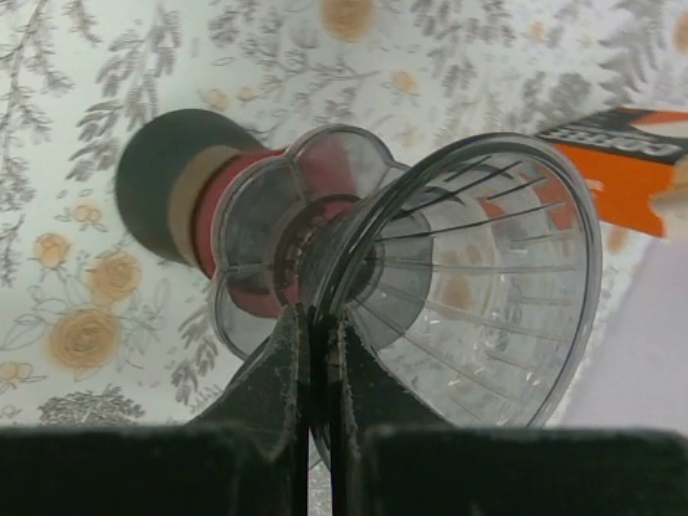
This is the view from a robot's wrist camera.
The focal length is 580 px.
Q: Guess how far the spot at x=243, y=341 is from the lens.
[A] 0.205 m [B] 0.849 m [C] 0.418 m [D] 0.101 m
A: [A] 0.205 m
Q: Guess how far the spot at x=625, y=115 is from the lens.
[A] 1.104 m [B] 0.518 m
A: [B] 0.518 m
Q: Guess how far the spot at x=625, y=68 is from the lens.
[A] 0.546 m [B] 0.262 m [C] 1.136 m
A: [A] 0.546 m
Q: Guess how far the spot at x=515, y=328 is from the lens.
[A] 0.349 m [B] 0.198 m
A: [B] 0.198 m
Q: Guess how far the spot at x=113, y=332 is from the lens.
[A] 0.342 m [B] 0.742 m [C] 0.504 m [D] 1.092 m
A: [A] 0.342 m
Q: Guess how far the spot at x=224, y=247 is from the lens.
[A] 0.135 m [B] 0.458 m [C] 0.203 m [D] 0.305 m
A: [C] 0.203 m
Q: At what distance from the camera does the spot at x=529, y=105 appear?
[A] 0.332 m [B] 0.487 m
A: [B] 0.487 m
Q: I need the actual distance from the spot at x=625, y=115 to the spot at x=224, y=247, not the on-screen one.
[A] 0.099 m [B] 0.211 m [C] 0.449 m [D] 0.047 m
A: [C] 0.449 m
